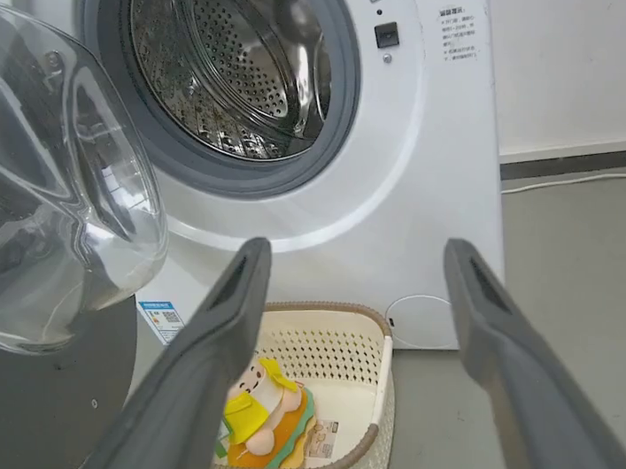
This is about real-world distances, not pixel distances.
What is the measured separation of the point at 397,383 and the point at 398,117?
16.12 inches

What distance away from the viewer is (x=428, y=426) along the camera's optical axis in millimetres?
593

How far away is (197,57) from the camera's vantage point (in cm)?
75.2

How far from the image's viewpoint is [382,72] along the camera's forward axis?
1.464 feet

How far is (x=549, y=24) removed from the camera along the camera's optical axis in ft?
2.67

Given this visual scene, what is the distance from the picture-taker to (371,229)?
546mm

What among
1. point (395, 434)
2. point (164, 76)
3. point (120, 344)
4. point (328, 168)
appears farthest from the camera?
point (164, 76)

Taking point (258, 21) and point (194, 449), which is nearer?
point (194, 449)

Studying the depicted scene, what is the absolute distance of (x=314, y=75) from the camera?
84.1 centimetres

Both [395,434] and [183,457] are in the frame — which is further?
[395,434]

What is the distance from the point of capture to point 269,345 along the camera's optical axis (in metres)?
0.69

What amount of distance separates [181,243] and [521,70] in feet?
2.51

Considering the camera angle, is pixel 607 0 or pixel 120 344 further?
pixel 607 0

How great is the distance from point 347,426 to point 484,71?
498mm

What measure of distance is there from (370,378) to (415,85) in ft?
1.39

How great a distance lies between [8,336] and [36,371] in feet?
0.11

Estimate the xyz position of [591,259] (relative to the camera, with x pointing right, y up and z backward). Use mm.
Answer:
(504, -46, -751)

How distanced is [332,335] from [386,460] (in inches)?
7.13

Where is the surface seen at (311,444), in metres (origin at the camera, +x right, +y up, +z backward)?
(-0.002, -0.290, -0.607)

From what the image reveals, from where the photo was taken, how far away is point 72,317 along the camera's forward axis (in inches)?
13.92

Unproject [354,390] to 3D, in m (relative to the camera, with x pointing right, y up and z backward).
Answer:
(0.064, -0.238, -0.665)

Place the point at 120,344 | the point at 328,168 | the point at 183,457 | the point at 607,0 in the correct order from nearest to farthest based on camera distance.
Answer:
the point at 183,457 < the point at 120,344 < the point at 328,168 < the point at 607,0

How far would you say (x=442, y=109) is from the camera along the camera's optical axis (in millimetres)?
431
